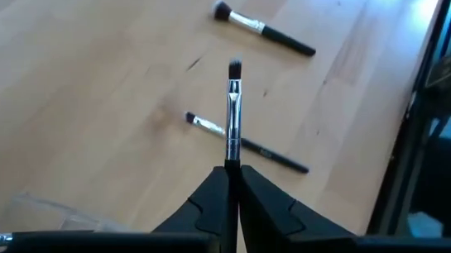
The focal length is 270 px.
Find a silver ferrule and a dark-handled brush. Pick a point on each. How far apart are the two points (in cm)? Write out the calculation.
Silver ferrule: at (254, 25), depth ≈ 33.1 cm
Dark-handled brush: at (224, 13), depth ≈ 33.4 cm
Difference across the image ≈ 4.0 cm
Depth difference = 33.4 − 33.1 = 0.3 cm
Straight-line distance = √(difference across the image² + depth difference²) = √(4.0² + 0.3²) = 4.0 cm
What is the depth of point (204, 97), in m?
0.285
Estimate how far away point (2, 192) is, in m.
0.219
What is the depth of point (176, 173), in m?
0.245
